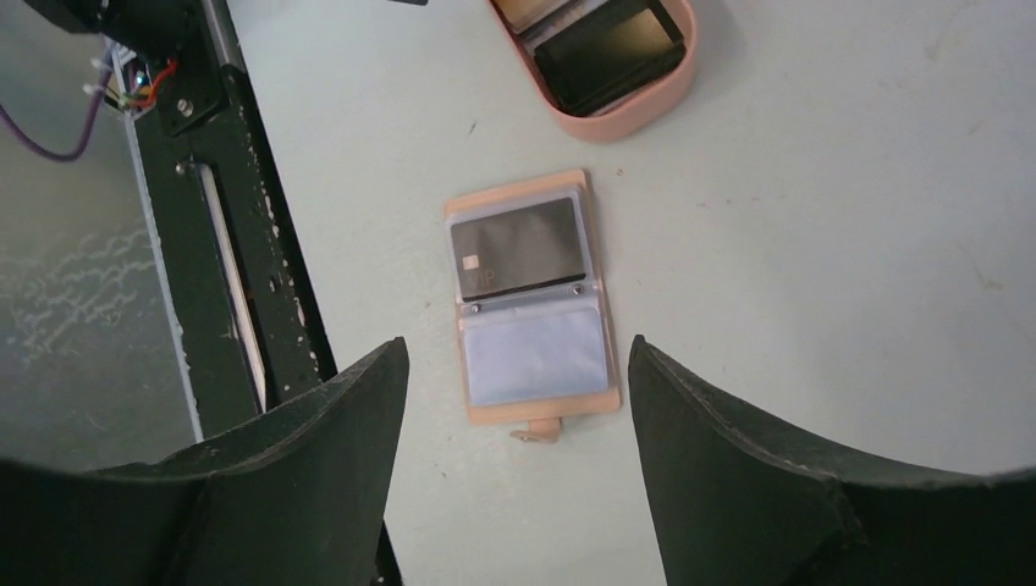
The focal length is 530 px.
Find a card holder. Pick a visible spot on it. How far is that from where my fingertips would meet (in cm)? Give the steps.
Where the fingertips would meet: at (516, 353), depth ≈ 14.9 cm
Card holder: at (534, 322), depth ≈ 34.1 cm
Ahead = object depth − fingertip depth = 34.1 − 14.9 = 19.2 cm
Right of the fingertips ≈ 0.9 cm
Down from the fingertips ≈ 0.2 cm
Straight-line distance = √(ahead² + right² + down²) = √(19.2² + 0.9² + 0.2²) = 19.2 cm
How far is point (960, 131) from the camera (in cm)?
29.2
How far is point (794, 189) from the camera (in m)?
0.314
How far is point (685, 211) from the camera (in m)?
0.332
